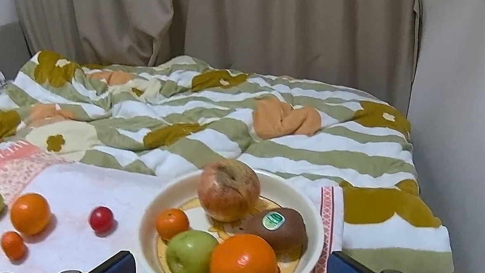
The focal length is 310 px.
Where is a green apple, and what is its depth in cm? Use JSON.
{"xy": [192, 257], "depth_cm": 27.1}
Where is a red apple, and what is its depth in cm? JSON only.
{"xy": [228, 189], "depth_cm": 32.7}
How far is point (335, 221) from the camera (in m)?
0.36
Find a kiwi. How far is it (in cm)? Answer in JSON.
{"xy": [280, 230], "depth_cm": 30.1}
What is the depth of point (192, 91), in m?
1.19
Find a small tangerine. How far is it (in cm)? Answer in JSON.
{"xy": [171, 223], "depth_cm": 32.7}
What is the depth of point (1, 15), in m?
1.26
